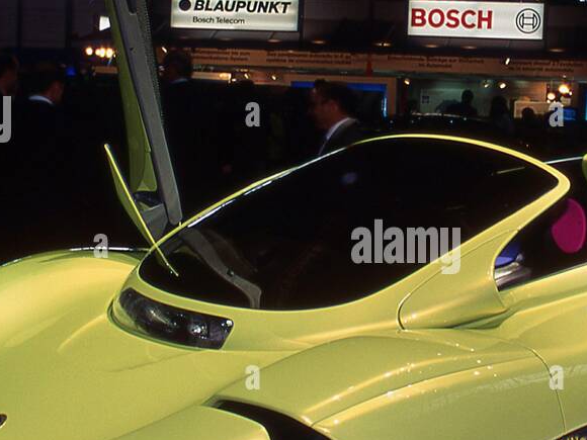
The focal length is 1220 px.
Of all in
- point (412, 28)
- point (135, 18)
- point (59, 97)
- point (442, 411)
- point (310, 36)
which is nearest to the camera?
point (442, 411)

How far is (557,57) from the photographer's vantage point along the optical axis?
21612mm

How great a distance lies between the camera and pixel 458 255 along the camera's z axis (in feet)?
10.9

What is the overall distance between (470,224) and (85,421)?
1.19 m

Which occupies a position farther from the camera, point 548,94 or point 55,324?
point 548,94

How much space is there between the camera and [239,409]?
2813 millimetres

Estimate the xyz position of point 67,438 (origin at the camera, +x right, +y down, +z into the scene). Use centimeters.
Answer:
(-54, 53, 297)

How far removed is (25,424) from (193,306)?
22.7 inches

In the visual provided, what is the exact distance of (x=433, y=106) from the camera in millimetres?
23387

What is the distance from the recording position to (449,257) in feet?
10.9

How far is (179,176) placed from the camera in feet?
28.6

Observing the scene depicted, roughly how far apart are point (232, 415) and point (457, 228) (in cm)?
98

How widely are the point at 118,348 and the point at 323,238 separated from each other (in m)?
0.66

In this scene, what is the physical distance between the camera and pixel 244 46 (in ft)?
74.3

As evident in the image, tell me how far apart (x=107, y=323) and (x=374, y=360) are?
107 centimetres

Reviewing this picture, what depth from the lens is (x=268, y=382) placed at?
2835mm

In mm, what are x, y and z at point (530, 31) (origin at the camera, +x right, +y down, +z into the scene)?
(3797, -3017, 19500)

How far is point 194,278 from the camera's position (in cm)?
359

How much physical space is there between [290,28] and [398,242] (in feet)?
59.1

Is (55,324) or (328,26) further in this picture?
(328,26)

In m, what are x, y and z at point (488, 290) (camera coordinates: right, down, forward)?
(0.53, 0.19, 3.30)

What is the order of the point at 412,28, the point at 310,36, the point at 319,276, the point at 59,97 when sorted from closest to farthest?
the point at 319,276 < the point at 59,97 < the point at 412,28 < the point at 310,36

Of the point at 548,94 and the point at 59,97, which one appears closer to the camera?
the point at 59,97
